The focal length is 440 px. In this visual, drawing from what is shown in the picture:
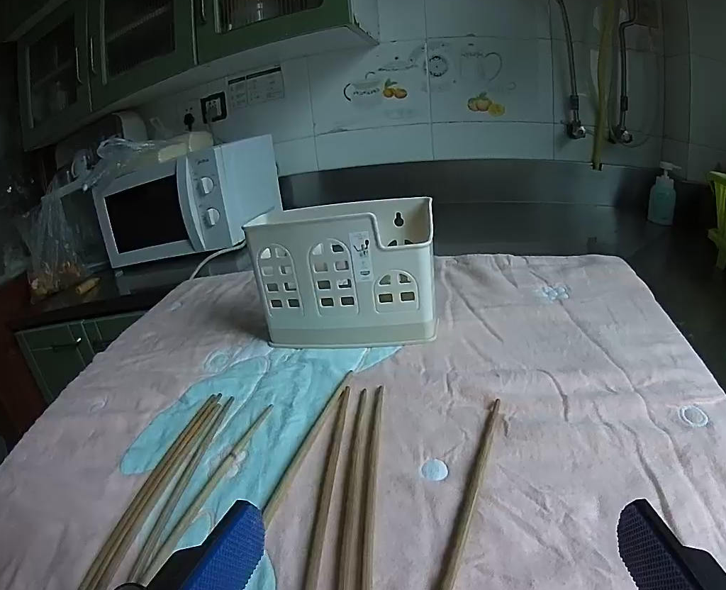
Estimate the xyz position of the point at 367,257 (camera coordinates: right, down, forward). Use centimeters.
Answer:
(0.4, -3.7, 42.9)

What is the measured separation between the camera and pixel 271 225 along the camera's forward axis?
0.438 m

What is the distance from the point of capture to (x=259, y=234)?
44.8cm

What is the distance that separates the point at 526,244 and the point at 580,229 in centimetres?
19.4

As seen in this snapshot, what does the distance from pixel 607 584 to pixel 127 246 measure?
48.19 inches

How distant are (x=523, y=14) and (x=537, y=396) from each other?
42.55 inches

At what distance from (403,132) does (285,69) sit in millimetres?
401

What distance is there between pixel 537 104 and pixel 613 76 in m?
0.231

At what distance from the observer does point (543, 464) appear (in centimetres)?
27.4

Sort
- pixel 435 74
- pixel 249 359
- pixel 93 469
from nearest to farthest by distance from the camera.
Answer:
pixel 93 469
pixel 249 359
pixel 435 74

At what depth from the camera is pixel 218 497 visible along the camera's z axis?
0.297 meters

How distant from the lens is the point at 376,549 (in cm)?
23.6

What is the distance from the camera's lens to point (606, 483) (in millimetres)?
245

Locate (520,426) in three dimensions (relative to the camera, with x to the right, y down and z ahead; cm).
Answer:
(12.2, 10.0, 31.1)

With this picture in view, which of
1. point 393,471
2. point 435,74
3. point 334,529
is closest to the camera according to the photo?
point 334,529

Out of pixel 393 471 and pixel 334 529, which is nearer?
pixel 334 529

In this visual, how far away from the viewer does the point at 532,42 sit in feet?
3.199

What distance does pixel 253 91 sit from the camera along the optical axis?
1186mm

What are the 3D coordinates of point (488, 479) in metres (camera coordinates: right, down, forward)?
(0.085, 0.126, 0.273)

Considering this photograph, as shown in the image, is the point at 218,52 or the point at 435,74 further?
the point at 435,74

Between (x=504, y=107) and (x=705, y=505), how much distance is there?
109.8 cm

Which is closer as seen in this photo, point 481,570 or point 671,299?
point 481,570

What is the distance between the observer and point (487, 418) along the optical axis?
33.1cm
